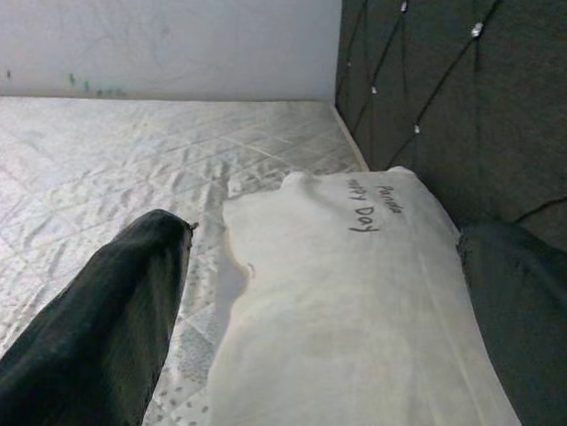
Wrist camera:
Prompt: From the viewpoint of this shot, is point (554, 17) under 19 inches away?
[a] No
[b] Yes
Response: b

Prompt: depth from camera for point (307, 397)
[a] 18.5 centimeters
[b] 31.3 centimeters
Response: b

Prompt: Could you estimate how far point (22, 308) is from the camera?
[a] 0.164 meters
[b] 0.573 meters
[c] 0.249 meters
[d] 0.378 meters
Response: b

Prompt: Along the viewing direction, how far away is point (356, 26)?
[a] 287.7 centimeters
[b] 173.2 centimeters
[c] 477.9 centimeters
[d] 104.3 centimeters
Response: d

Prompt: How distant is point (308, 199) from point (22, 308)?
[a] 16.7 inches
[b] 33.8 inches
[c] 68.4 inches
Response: a

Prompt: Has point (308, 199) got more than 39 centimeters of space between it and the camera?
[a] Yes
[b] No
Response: a

